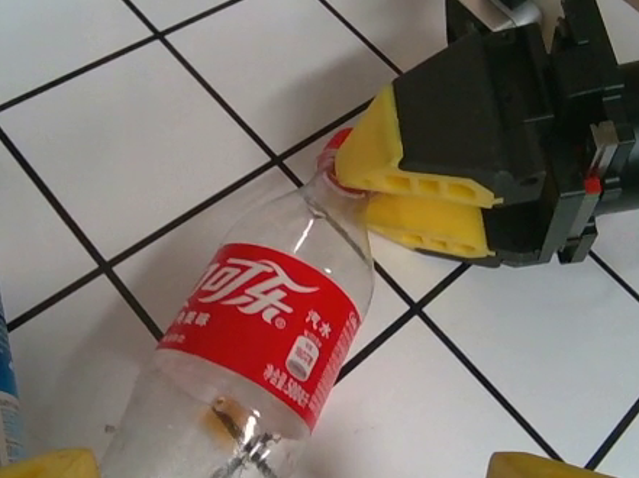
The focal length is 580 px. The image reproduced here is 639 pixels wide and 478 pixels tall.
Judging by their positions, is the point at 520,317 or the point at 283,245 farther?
the point at 520,317

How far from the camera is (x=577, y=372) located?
0.27 m

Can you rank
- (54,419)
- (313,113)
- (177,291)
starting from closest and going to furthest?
(54,419) → (177,291) → (313,113)

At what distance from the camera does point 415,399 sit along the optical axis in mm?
247

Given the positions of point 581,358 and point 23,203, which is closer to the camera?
point 23,203

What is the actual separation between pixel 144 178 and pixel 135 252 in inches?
1.54

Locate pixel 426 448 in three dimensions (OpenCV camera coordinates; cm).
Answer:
(4.5, 8.8, 23.8)

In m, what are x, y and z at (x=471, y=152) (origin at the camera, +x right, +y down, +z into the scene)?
(0.051, -0.029, 0.199)

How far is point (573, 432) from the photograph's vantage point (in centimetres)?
25.6

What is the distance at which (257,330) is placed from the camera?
7.03 inches

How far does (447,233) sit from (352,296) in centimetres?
7.4

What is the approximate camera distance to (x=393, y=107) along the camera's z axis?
0.703 feet

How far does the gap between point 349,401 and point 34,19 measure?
0.25 m

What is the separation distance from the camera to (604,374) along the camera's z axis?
0.27 metres

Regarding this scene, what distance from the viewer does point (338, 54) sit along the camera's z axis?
1.098ft

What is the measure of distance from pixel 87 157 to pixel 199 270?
0.258ft

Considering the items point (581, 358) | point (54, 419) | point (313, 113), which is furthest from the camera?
point (313, 113)

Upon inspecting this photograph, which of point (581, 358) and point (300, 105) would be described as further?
point (300, 105)

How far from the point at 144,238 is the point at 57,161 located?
5.7cm

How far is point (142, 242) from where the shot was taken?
0.831 ft

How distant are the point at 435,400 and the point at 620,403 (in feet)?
0.30

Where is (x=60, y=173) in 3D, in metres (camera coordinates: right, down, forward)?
(-0.120, -0.031, 0.260)

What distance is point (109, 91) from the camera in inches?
11.33
